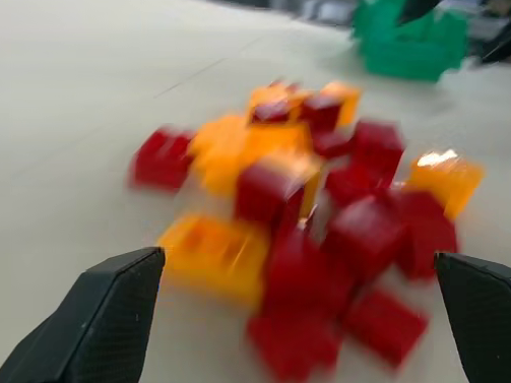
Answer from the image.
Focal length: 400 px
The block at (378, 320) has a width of 3.1 cm.
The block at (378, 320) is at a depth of 17.9 cm.
